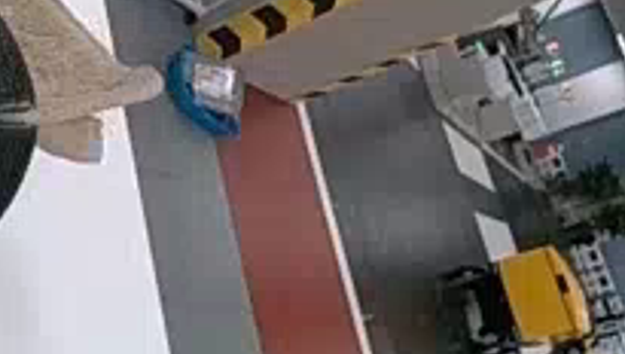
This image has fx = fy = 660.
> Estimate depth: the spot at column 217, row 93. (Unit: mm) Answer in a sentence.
The spot at column 217, row 93 is at a depth of 2167 mm.
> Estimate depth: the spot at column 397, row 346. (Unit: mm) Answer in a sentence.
The spot at column 397, row 346 is at a depth of 3329 mm.
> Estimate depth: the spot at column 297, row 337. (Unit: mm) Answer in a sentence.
The spot at column 297, row 337 is at a depth of 2388 mm.
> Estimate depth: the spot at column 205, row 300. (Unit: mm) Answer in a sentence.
The spot at column 205, row 300 is at a depth of 1933 mm.
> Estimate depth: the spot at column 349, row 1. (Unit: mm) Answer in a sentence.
The spot at column 349, row 1 is at a depth of 2195 mm.
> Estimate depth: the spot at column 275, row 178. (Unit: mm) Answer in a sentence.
The spot at column 275, row 178 is at a depth of 2662 mm.
